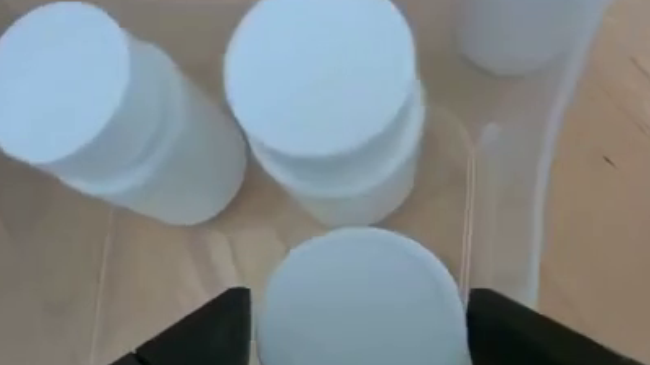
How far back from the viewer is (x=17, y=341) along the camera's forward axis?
17.4cm

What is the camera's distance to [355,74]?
0.097m

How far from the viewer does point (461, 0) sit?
157 mm

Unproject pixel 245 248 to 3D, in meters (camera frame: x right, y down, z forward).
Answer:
(-0.026, 0.021, 0.168)

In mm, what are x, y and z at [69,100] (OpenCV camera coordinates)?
(-52, -17, 106)

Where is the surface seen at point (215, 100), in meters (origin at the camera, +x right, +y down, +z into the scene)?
(-0.037, -0.028, 0.180)

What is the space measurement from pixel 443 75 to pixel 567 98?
0.120 ft

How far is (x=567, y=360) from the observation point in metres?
0.073

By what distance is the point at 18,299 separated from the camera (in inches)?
6.97

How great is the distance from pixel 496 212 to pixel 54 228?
14.8 centimetres

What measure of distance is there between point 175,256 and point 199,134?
0.053 meters

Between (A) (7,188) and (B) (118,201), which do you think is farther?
(A) (7,188)

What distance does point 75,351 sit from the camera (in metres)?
0.170

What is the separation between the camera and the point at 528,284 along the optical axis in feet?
0.501

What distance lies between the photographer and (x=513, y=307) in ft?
0.309

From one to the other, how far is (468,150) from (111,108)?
0.104 m

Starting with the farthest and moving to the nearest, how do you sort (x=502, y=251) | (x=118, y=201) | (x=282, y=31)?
1. (x=502, y=251)
2. (x=118, y=201)
3. (x=282, y=31)

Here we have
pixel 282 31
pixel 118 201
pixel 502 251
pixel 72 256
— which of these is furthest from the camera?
pixel 72 256

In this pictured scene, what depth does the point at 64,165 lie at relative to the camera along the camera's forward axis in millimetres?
108

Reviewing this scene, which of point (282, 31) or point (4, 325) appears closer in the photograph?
point (282, 31)

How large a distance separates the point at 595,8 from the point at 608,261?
0.068m
